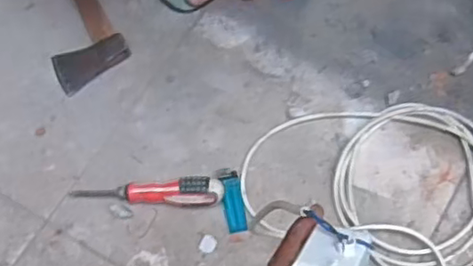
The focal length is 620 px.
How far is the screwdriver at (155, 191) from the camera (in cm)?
73.4
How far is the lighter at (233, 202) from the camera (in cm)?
72.9
